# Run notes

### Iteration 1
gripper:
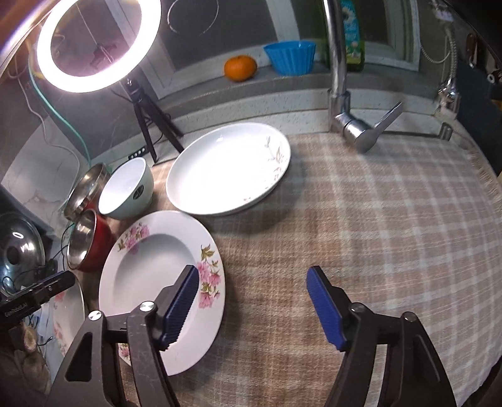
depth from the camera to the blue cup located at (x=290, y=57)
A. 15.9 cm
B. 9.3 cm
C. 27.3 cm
C.
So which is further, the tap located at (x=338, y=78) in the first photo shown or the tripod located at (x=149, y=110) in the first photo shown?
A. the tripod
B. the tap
A.
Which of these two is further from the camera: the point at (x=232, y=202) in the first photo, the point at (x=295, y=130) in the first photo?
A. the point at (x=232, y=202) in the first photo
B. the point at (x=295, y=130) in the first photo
B.

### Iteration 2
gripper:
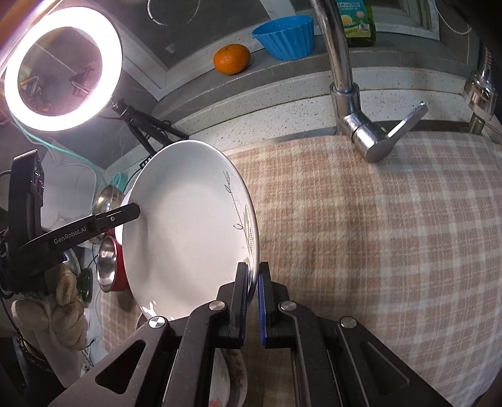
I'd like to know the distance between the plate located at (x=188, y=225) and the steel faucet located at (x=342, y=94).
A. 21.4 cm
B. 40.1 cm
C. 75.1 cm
A.
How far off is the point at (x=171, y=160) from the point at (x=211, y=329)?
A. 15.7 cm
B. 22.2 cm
A.
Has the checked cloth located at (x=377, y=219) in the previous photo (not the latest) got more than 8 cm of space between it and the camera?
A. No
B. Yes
B.
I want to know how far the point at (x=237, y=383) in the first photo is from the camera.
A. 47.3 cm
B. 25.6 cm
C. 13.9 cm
C.
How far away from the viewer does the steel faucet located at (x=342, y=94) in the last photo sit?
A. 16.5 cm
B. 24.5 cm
A.
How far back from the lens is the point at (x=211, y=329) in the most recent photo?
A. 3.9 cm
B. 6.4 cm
B.
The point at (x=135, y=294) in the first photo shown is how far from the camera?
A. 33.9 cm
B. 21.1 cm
B.
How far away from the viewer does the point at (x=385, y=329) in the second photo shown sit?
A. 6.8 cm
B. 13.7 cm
B.
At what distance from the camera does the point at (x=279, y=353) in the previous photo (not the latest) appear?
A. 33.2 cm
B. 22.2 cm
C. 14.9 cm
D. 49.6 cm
C.
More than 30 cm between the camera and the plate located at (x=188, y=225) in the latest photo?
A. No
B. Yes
A.
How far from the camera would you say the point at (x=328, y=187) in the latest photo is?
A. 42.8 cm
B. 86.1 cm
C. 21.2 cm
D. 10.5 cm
C.
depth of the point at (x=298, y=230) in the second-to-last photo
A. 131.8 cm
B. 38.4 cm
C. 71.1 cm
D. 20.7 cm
D.
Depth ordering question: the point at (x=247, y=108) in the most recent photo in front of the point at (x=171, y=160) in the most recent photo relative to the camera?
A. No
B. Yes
A.
